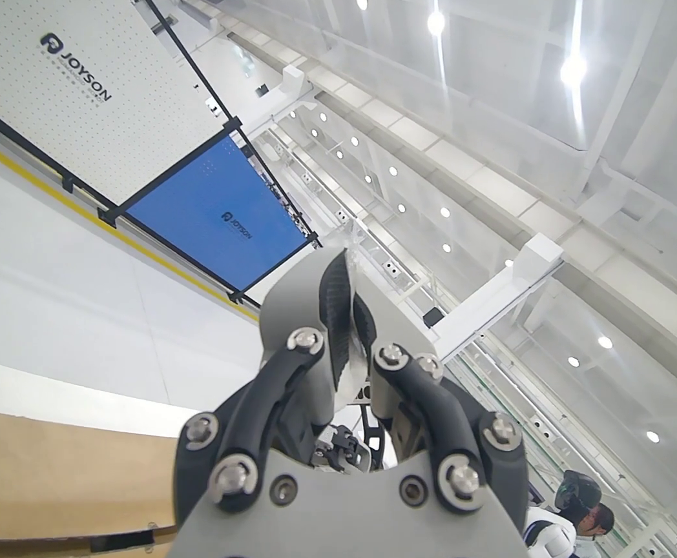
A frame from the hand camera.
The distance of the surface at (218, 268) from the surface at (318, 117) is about 6.18 meters.
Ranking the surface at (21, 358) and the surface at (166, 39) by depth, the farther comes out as the surface at (166, 39).
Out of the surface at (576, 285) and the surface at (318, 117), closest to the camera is the surface at (576, 285).
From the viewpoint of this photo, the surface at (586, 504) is 1.43 meters away.
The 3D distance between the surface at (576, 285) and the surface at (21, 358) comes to 5.77 meters.
